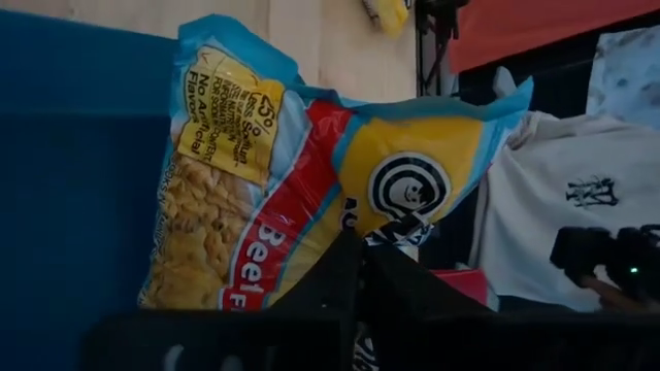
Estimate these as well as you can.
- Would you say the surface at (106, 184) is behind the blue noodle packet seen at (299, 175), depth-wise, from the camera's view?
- Yes.
